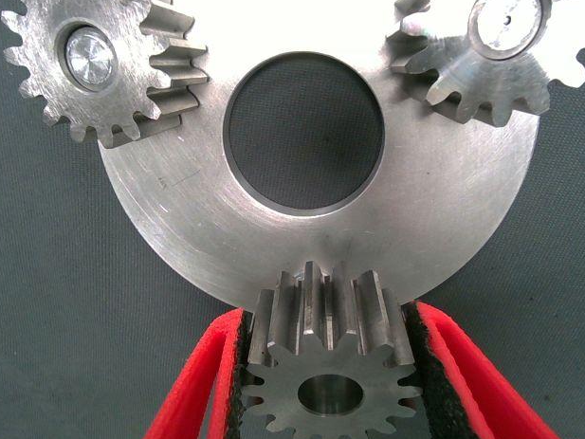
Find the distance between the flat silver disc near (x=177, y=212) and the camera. 12.5 cm
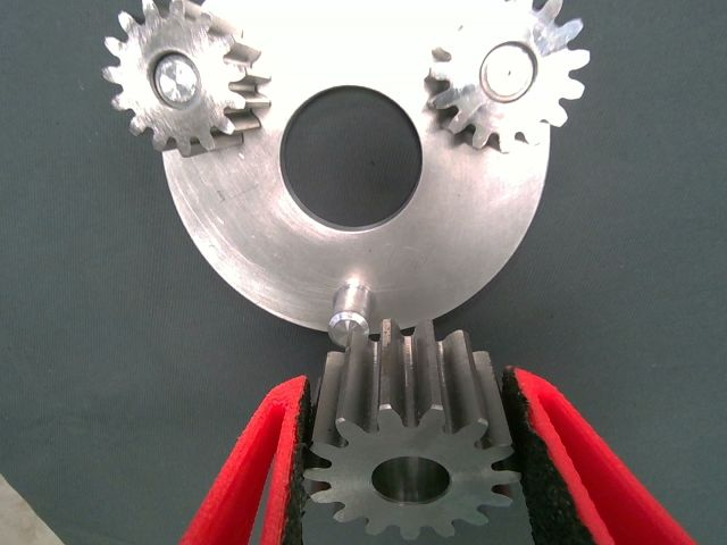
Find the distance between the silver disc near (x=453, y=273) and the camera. 16.5 cm
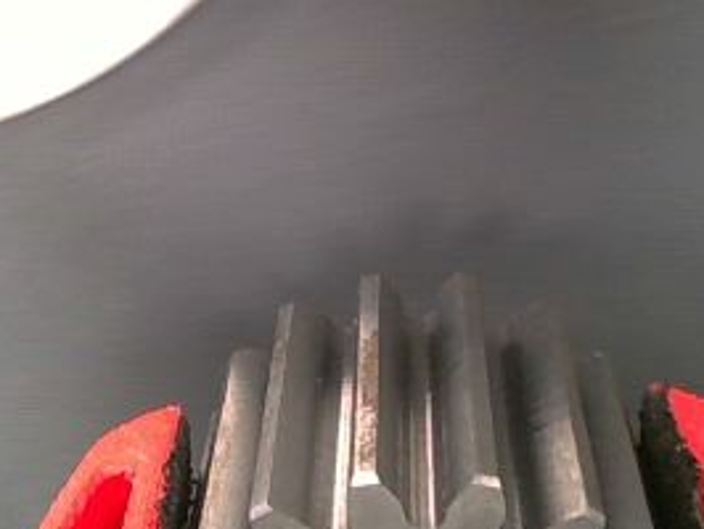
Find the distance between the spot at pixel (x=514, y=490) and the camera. 8.2 cm
